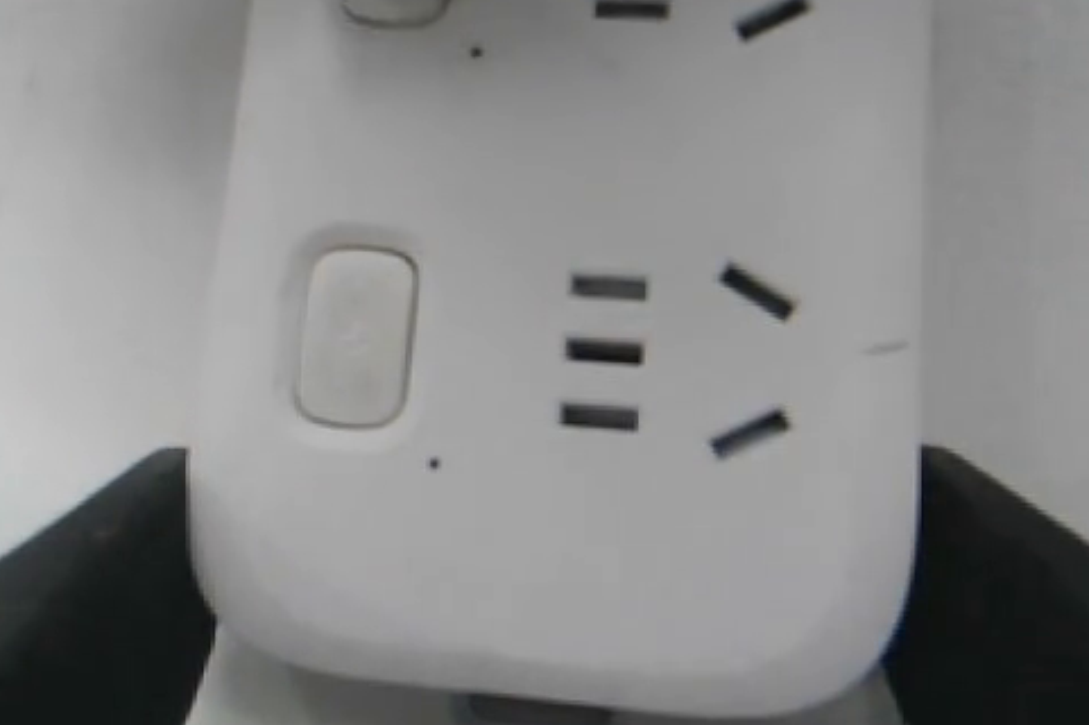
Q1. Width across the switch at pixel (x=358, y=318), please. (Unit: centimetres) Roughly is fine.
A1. approximately 1 centimetre

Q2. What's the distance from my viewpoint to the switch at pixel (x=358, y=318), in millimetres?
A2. approximately 109 millimetres

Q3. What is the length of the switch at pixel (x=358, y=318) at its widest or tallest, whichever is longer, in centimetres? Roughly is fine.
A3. approximately 2 centimetres

